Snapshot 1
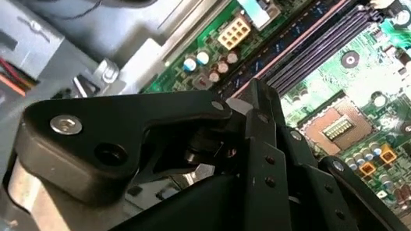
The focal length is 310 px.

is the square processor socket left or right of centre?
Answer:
Right
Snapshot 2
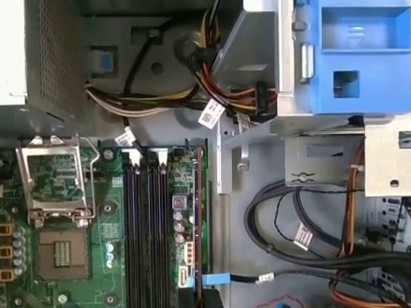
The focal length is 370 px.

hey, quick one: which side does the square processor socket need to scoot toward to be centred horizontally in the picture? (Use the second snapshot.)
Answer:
Right
